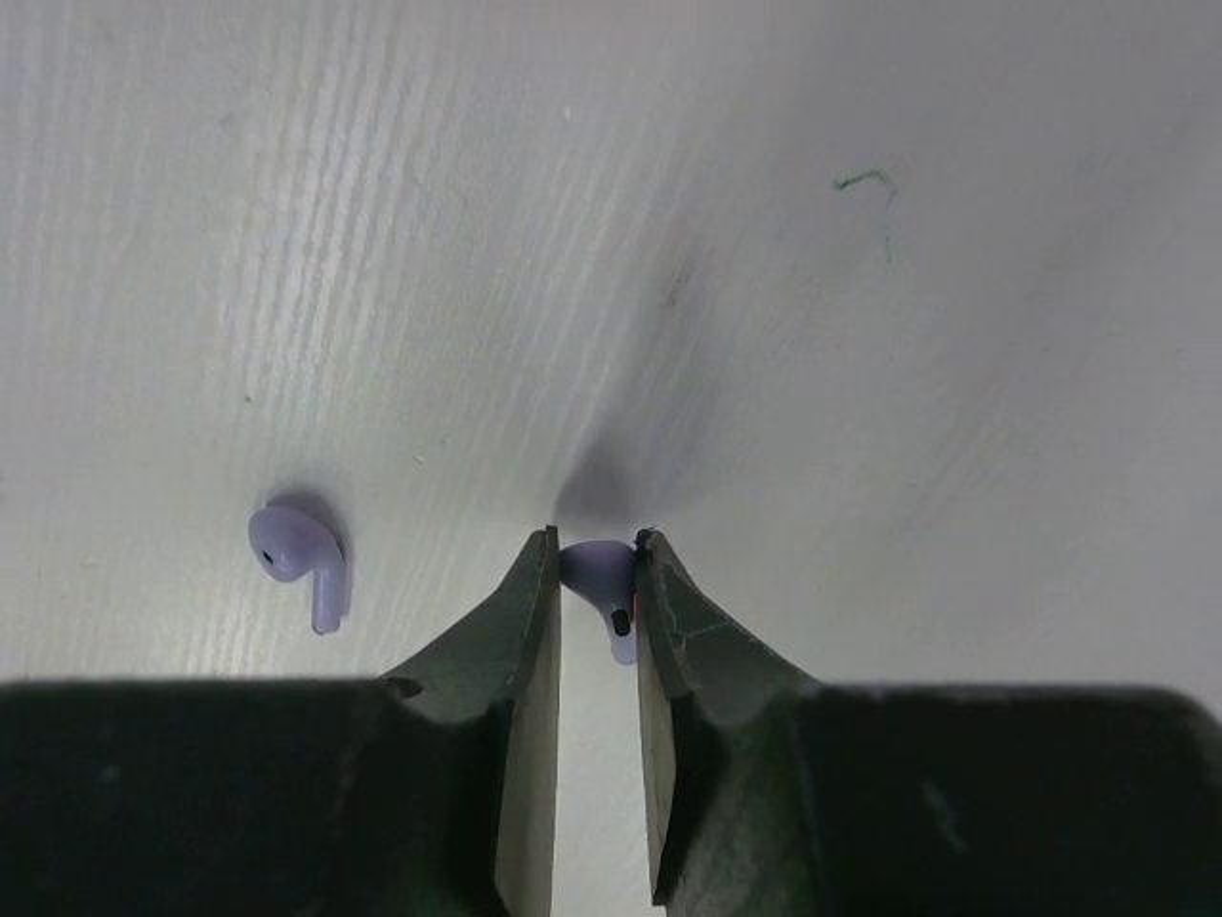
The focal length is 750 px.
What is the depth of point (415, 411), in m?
0.145
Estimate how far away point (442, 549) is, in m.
0.160
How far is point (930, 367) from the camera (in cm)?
14.3
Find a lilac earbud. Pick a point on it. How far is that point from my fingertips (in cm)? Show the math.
Where the fingertips would meet: at (601, 545), depth ≈ 14.9 cm
Lilac earbud: at (294, 545), depth ≈ 14.8 cm
Ahead = object depth - fingertip depth = 14.8 - 14.9 = -0.1 cm
Right of the fingertips ≈ -6.1 cm
Down from the fingertips ≈ 0.0 cm
Total distance = sqrt(ahead^2 + right^2 + down^2) = sqrt((-0.1)^2 + (-6.1)^2 + 0.0^2) = 6.1 cm
